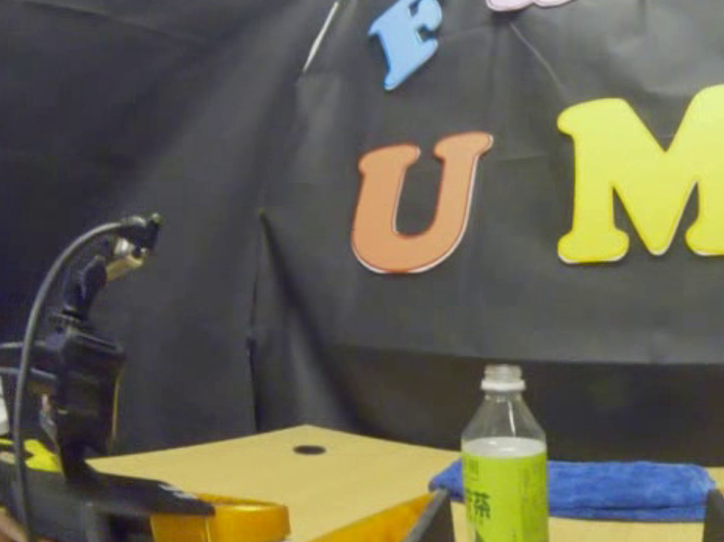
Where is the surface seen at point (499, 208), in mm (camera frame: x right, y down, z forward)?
(256, -134, 917)

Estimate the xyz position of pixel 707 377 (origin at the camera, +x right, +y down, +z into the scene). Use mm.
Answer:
(472, 177, 568)

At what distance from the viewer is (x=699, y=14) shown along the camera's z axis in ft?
2.223

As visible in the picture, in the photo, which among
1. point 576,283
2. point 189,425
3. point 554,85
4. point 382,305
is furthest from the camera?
point 189,425

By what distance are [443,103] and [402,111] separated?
0.435 ft

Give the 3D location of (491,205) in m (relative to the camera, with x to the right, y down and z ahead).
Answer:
(0.245, -0.143, 0.933)

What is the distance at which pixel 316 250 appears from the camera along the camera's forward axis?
1320 millimetres

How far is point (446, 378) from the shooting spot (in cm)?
93.0

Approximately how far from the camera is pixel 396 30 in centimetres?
136.3

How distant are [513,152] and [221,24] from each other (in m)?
1.235

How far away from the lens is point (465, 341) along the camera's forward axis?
90.8cm

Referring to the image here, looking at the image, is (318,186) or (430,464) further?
(318,186)

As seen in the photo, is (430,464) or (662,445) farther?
(430,464)

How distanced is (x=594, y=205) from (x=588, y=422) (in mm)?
412

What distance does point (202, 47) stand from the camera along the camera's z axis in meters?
1.466

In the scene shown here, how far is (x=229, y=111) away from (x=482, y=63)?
841 mm

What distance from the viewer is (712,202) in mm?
606

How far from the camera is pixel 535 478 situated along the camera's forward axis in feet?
1.047

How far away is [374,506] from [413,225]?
2.198 ft

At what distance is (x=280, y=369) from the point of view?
4.401ft

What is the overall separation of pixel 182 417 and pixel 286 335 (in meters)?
0.408

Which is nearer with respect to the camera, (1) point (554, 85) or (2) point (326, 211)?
(1) point (554, 85)

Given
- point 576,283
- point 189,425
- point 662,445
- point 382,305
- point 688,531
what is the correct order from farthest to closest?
point 189,425
point 382,305
point 576,283
point 662,445
point 688,531
